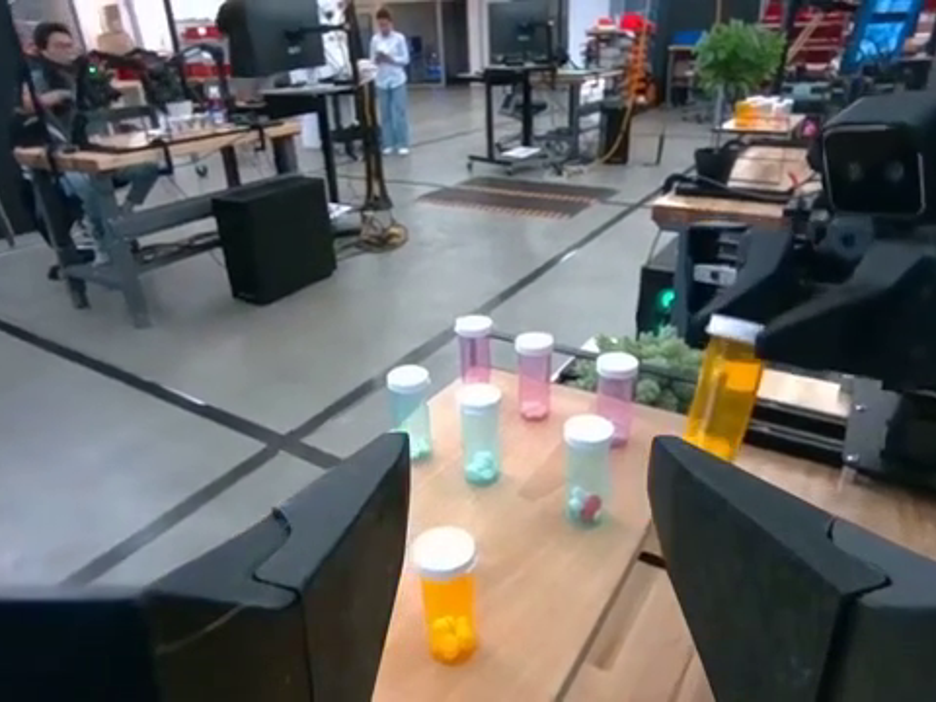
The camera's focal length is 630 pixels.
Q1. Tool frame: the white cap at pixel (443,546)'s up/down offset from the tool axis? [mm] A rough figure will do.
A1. From the hand camera's perspective, the white cap at pixel (443,546) is offset from the gripper centerline by 115 mm down.

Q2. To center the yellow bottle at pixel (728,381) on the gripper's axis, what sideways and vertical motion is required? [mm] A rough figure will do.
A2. To center the yellow bottle at pixel (728,381) on the tool axis, the gripper moves 91 mm right and 44 mm down.

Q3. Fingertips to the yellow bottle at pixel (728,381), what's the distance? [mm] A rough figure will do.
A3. The yellow bottle at pixel (728,381) sits 179 mm from the gripper's fingertips.

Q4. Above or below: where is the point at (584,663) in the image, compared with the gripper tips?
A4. In the image, the point at (584,663) is below the gripper tips.

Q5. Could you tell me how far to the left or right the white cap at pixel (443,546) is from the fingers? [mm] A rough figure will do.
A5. The side-to-side move that centers the gripper on the white cap at pixel (443,546) is 28 mm left.

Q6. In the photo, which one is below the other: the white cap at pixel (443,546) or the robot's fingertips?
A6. The white cap at pixel (443,546) appears below the robot's fingertips in the photo.

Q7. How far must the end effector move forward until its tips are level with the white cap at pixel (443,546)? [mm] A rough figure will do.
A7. For the fingertips to be even with the white cap at pixel (443,546), the arm must advance 131 mm.

